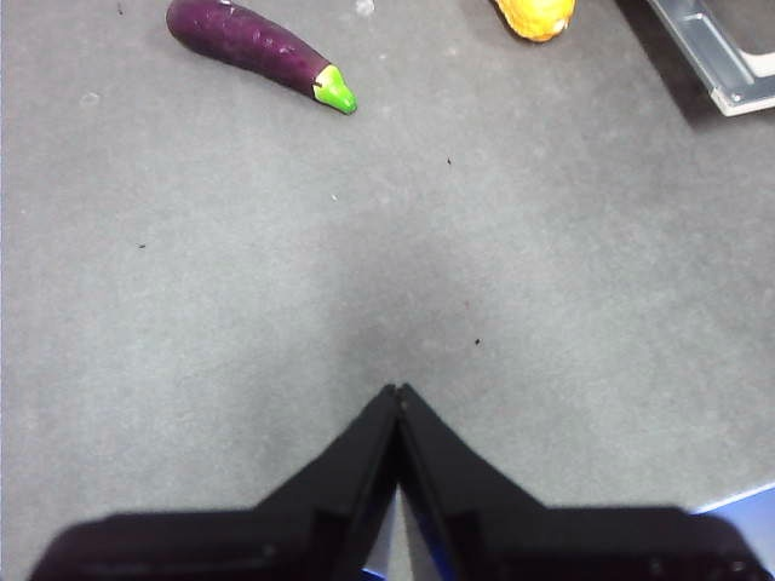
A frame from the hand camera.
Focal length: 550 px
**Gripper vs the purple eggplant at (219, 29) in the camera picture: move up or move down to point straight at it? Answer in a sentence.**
Go up.

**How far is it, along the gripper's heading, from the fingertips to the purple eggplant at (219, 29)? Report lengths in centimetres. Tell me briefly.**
Roughly 34.4 cm ahead of the tips.

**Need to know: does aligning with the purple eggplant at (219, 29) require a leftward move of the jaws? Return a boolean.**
true

